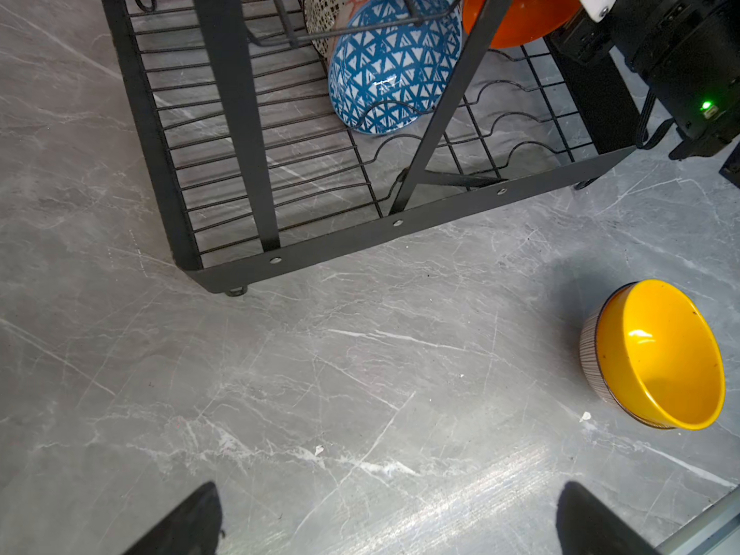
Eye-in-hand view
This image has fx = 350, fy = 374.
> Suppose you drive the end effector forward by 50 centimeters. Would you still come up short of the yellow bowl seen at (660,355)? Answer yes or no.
No.
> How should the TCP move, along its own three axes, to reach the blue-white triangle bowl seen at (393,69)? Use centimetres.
0.1 centimeters to the left, 12.6 centimeters up and 32.9 centimeters forward to get there.
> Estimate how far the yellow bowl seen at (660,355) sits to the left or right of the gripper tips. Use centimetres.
24.0 centimeters to the right or so.
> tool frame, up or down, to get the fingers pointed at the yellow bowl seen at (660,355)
In the gripper's frame, the vertical direction toward the yellow bowl seen at (660,355) is down.
